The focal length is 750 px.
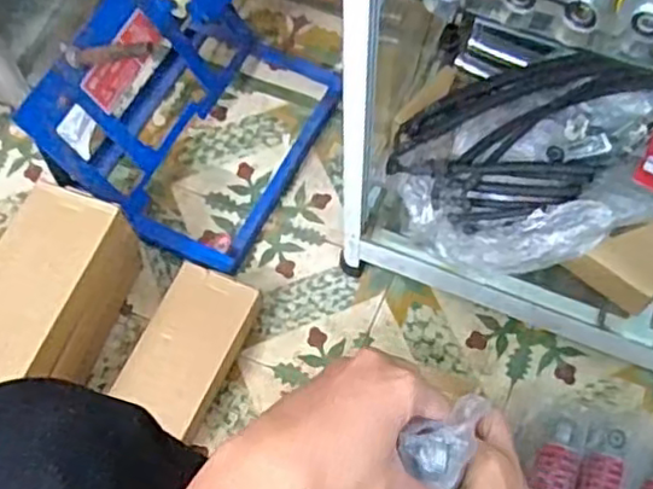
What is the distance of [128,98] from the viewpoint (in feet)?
3.780

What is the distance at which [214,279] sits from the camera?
962mm

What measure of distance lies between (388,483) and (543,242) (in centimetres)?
51.1

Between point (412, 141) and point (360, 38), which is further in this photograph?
point (412, 141)

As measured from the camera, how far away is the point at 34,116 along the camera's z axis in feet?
3.034

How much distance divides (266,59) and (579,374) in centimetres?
65.1

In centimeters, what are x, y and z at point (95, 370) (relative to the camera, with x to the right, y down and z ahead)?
(-29.6, 16.3, 96.9)

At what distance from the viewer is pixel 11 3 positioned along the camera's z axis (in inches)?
45.38

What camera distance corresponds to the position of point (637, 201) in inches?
32.95

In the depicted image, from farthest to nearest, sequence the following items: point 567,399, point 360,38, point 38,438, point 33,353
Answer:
1. point 567,399
2. point 33,353
3. point 360,38
4. point 38,438

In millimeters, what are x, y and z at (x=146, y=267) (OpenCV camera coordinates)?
(-243, 34, 1033)

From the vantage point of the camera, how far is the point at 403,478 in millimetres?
428

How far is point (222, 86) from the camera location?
44.43 inches

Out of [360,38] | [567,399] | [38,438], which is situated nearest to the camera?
[38,438]

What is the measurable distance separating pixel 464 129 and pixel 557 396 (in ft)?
1.138

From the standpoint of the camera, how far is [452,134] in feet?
2.992

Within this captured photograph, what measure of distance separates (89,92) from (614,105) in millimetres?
654

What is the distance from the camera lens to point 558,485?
855 millimetres

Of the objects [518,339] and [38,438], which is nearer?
[38,438]

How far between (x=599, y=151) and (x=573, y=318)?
0.649ft

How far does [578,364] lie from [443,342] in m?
0.176

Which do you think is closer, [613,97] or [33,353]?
[33,353]

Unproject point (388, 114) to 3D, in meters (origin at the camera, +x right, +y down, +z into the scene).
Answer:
(0.078, -0.159, 0.958)
